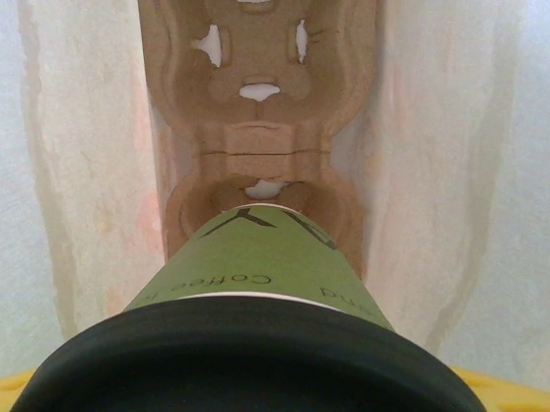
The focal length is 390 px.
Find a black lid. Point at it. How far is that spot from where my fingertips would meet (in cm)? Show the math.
Where the fingertips would meet: at (239, 383), depth ≈ 9.3 cm
Black lid: at (249, 349), depth ≈ 5.8 cm
Forward = object depth - fingertip depth = 5.8 - 9.3 = -3.5 cm
Right of the fingertips ≈ 0.1 cm
Down from the fingertips ≈ -1.8 cm
Straight-line distance = √(forward² + right² + down²) = √((-3.5)² + 0.1² + (-1.8)²) = 3.9 cm
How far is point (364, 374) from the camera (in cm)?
5.7
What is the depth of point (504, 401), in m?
0.070
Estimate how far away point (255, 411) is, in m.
0.055
